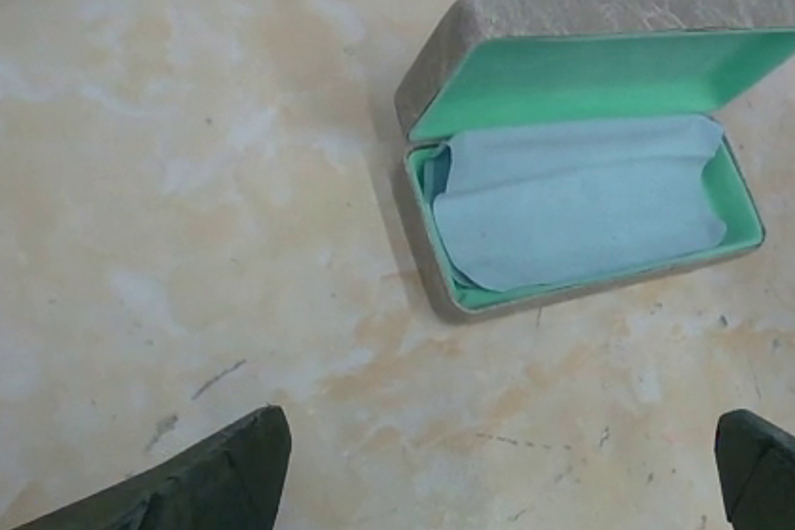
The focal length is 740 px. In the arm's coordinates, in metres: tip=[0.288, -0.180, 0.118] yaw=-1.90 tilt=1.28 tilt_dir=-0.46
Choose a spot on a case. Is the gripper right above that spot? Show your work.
Case: pixel (602, 31)
Where the gripper would land: (374, 504)
Offset right in the image ~ 0.039 m
Offset up in the image ~ 0.132 m
Image right, in the arm's axes = (cos(yaw), sin(yaw)) = (cos(-1.90), sin(-1.90)) = (-0.323, -0.946)
Image up, in the arm's axes = (-sin(yaw), cos(yaw)) = (0.946, -0.323)
Move = offset right * image right + offset up * image up = 0.039 * (-0.323, -0.946) + 0.132 * (0.946, -0.323) = (0.112, -0.080) m
Goal = tip + move = (0.288, -0.180) + (0.112, -0.080) = (0.400, -0.260) m
Distance to move = sqrt(0.112**2 + (-0.080)**2) = 0.138 m
Lined up (within 0.02 m)? 0.138 >= 0.02, so no
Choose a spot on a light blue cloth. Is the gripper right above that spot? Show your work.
Light blue cloth: pixel (580, 201)
Where the gripper would land: (374, 504)
Offset right in the image ~ 0.075 m
Offset up in the image ~ 0.125 m
Image right, in the arm's axes = (cos(yaw), sin(yaw)) = (cos(-1.90), sin(-1.90)) = (-0.323, -0.946)
Image up, in the arm's axes = (-sin(yaw), cos(yaw)) = (0.946, -0.323)
Move = offset right * image right + offset up * image up = 0.075 * (-0.323, -0.946) + 0.125 * (0.946, -0.323) = (0.094, -0.111) m
Goal = tip + move = (0.288, -0.180) + (0.094, -0.111) = (0.382, -0.291) m
Distance to move = sqrt(0.094**2 + (-0.111)**2) = 0.145 m
Lined up (within 0.02 m)? 0.145 >= 0.02, so no
